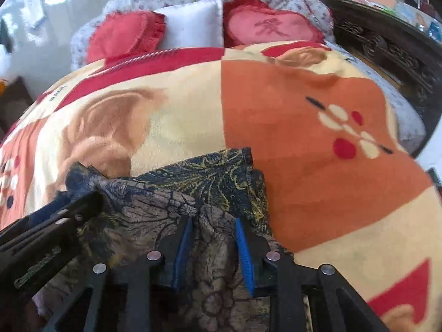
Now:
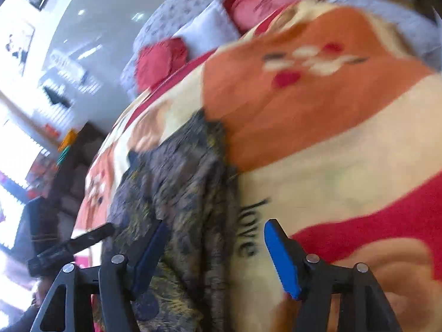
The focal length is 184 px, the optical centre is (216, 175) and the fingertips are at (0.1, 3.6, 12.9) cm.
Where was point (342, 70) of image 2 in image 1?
[380, 158]
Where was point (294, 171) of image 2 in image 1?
[334, 255]
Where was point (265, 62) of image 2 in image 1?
[311, 108]
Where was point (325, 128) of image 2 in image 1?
[363, 217]
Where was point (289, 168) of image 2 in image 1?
[330, 251]
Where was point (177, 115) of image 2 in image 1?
[174, 128]
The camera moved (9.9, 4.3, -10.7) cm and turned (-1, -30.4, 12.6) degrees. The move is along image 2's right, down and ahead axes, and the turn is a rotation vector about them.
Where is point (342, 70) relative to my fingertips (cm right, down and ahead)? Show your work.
Match in image 1: (380, 158)
Lens distortion: too large to triangulate
Estimated depth: about 13.9 cm
Right of the camera: about 13.6 cm
Down from the camera: about -11.3 cm
From the fingertips = (right, down, depth) - fingertips = (13.6, -11.3, 13.9) - (0.1, 3.6, 12.9) = (13.5, -14.9, 1.0) cm
Is that point where the fingertips would close? no
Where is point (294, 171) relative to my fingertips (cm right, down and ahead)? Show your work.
Match in image 1: (334, 255)
Lens distortion: too large to triangulate
Estimated depth: about 15.2 cm
Right of the camera: about 6.9 cm
Down from the camera: about -0.3 cm
From the fingertips = (right, down, depth) - fingertips = (6.9, -0.3, 15.2) - (0.1, 3.6, 12.9) = (6.8, -3.9, 2.3) cm
Is that point where the fingertips would close? no
